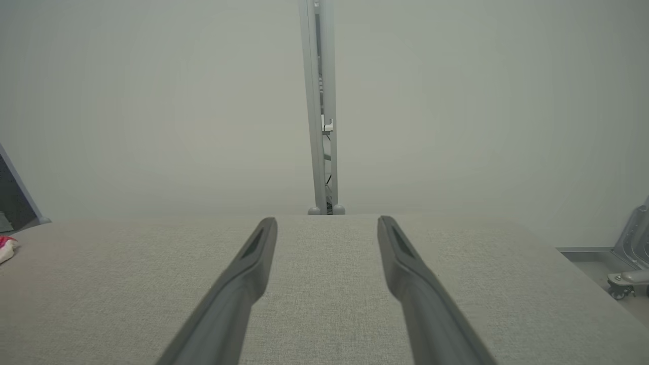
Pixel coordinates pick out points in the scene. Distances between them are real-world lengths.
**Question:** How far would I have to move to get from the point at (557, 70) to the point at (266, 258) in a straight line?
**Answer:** 0.836 meters

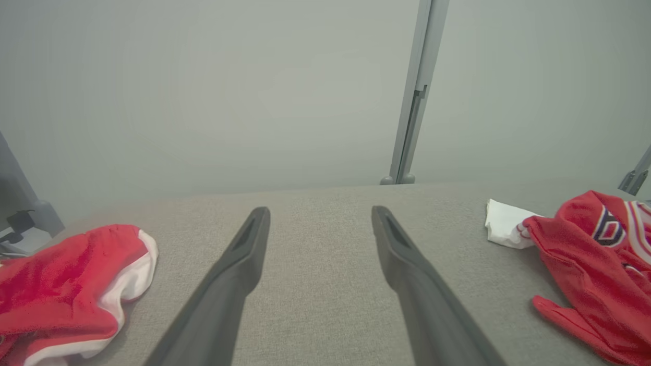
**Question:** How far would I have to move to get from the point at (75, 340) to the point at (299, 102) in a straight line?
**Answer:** 0.561 meters

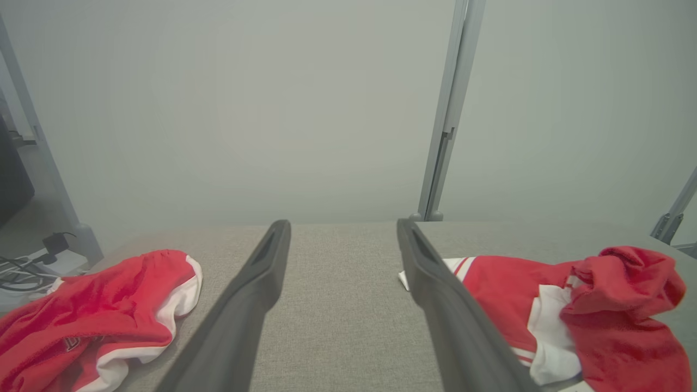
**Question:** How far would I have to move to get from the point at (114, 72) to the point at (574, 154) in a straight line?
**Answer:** 1.235 meters

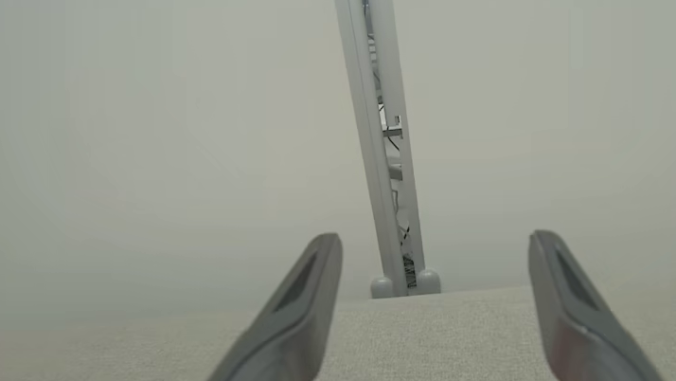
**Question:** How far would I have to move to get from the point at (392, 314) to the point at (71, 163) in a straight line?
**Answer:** 0.586 meters

